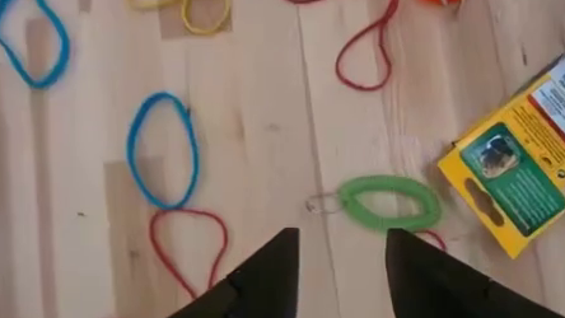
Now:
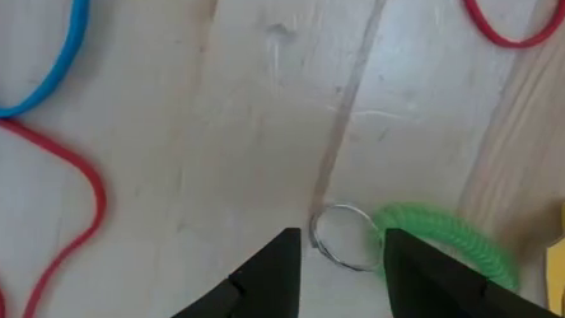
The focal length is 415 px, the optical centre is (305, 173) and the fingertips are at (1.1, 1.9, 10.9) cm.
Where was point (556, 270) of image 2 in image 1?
[452, 173]
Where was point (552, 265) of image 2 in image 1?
[447, 171]
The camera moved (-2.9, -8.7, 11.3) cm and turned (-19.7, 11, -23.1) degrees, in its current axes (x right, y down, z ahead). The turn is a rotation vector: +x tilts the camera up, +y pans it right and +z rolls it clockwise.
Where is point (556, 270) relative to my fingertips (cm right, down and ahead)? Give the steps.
Match in image 1: (452, 173)
Lens distortion: small
Corrected for the turn = (452, 173) rotated by (19.7, -11, 23.1) degrees = (389, 75)
Disparity in y = 75 − 270 = -195 px
Pixels from centre = 75 − 173 = -98 px
Depth = (focal length × move down − pixels from centre × move ahead) / disparity = (415 × (-8.7) − (-98) × 11.3) / (-195) = (-3610.5 − (-1107.4)) / (-195) = -2503.1 / (-195) = 12.8 cm
Right of the camera = (x − centre x) × depth / focal length = (556 − 305) × 12.8 / 415 = 7.7 cm
Down from the camera = (y − centre y) × depth / focal length = (270 − 173) × 12.8 / 415 = 3.0 cm
From the fingertips = (right, down, depth) − fingertips = (7.7, 3.0, 12.8) − (1.1, 1.9, 10.9) = (6.6, 1.1, 1.9) cm
Between the fingers? no
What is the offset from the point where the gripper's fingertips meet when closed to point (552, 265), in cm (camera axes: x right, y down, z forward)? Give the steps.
Match in image 1: (447, 171)
Lens distortion: small
Corrected for the turn = (447, 171) rotated by (19.7, -11, 23.1) degrees = (386, 71)
Disparity in y = 71 − 265 = -194 px
Pixels from centre = 71 − 173 = -102 px
Depth = (focal length × move down − pixels from centre × move ahead) / disparity = (415 × (-8.7) − (-102) × 11.3) / (-194) = (-3610.5 − (-1152.6)) / (-194) = -2457.9 / (-194) = 12.7 cm
Right of the camera = (x − centre x) × depth / focal length = (552 − 305) × 12.7 / 415 = 7.6 cm
Down from the camera = (y − centre y) × depth / focal length = (265 − 173) × 12.7 / 415 = 2.8 cm
From the fingertips = (right, down, depth) − fingertips = (7.6, 2.8, 12.7) − (1.1, 1.9, 10.9) = (6.5, 0.9, 1.8) cm
Between the fingers? no
